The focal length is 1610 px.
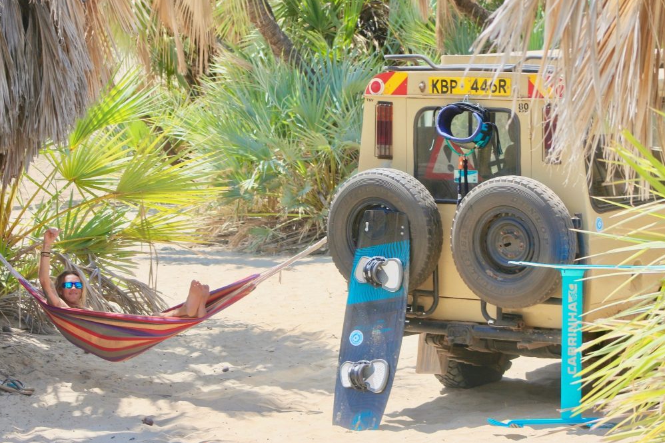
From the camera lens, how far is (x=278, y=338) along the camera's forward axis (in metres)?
16.0

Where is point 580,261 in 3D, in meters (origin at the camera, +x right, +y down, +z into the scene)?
(1.49, 0.24, 9.69)

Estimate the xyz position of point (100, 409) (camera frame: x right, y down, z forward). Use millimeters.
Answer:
(-1638, 1326, 11357)

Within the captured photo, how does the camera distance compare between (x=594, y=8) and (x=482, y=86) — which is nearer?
(x=594, y=8)

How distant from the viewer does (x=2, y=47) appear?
10833 millimetres

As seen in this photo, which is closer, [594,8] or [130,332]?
[594,8]

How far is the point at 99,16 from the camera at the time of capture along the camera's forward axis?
12.1 metres

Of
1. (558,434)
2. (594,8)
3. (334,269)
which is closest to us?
(594,8)

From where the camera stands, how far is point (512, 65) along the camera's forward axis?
10244mm

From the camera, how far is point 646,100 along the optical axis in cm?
604

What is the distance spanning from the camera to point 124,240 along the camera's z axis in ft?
45.5

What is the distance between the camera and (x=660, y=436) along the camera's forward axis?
4884 millimetres

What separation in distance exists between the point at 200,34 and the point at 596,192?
5548 mm

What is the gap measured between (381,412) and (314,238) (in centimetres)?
1398

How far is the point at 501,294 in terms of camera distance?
986cm

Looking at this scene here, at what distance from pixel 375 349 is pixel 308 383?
9.02ft

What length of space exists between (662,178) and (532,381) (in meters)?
8.33

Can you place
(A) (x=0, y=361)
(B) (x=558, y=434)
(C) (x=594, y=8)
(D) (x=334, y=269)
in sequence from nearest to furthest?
(C) (x=594, y=8), (B) (x=558, y=434), (A) (x=0, y=361), (D) (x=334, y=269)

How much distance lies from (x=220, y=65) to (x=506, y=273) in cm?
1583

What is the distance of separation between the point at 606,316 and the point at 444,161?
1.66 meters

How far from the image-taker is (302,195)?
2342 centimetres

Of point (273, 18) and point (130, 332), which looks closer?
point (130, 332)

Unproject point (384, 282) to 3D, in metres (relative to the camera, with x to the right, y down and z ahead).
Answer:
(0.34, 0.40, 10.56)
